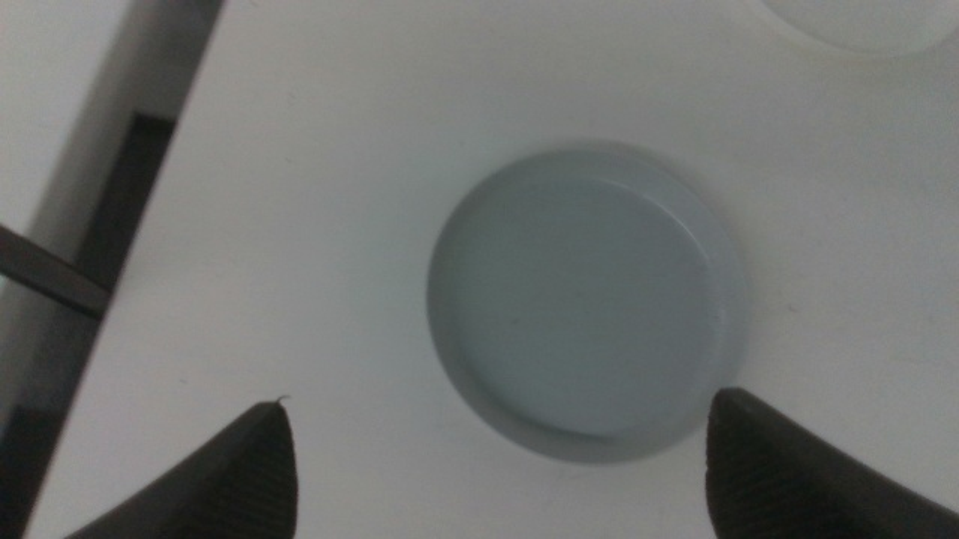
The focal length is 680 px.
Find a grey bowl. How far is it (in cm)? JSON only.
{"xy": [588, 301], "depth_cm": 39.4}
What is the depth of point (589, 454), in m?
0.366
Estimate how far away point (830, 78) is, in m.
0.456
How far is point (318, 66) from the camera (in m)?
0.425
